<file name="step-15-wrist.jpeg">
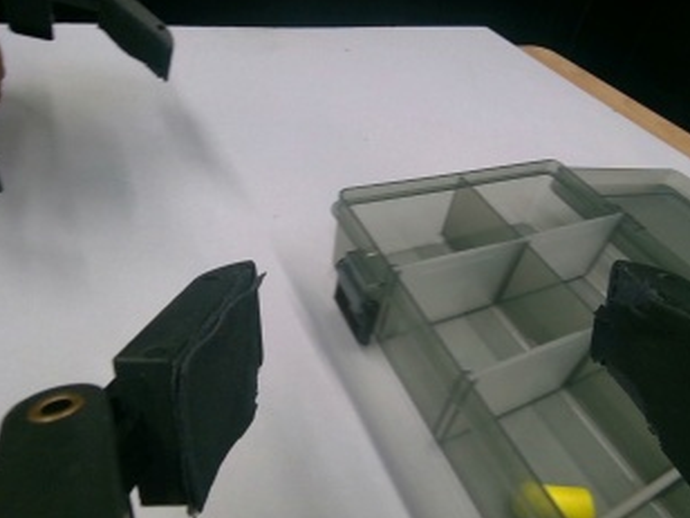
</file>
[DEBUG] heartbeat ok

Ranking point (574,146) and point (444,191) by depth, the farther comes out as point (574,146).
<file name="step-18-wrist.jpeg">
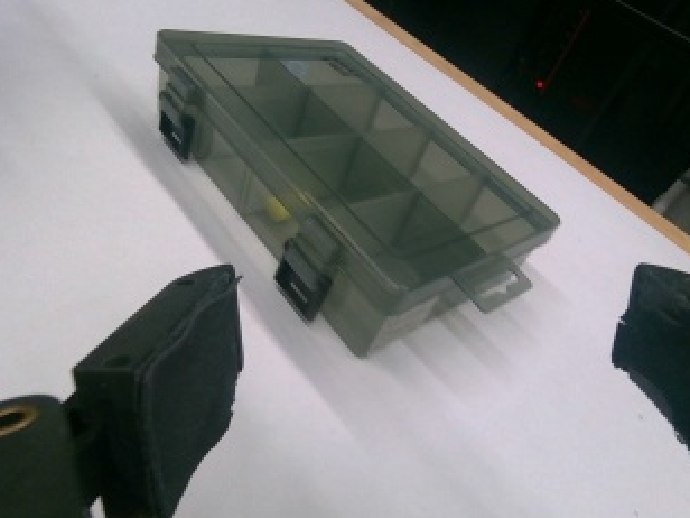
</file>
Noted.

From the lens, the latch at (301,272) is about 20 cm away.
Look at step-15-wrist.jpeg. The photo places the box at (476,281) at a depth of 20 cm.
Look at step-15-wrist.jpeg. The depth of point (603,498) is 16 cm.
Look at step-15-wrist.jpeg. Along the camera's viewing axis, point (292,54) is 41 cm out.
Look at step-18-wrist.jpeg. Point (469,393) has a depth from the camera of 21 cm.
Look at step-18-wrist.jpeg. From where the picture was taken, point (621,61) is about 169 cm away.
